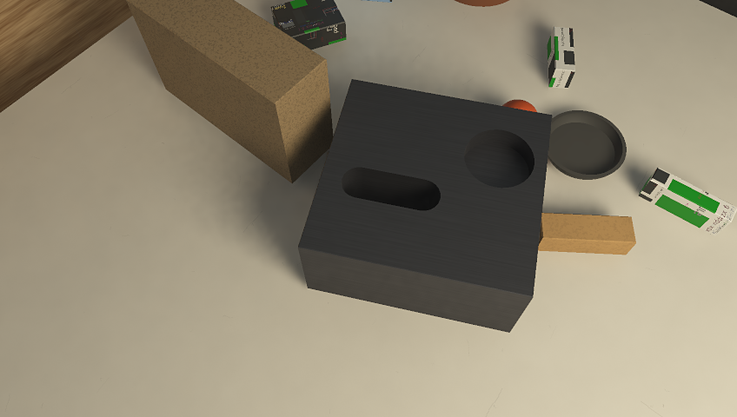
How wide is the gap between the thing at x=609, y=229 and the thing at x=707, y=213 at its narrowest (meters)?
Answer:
0.038
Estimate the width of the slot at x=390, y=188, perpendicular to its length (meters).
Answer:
0.026
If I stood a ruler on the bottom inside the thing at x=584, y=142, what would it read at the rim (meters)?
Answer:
0.009
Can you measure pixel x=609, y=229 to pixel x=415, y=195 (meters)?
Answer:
0.158
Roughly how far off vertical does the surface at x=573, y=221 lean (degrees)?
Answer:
90
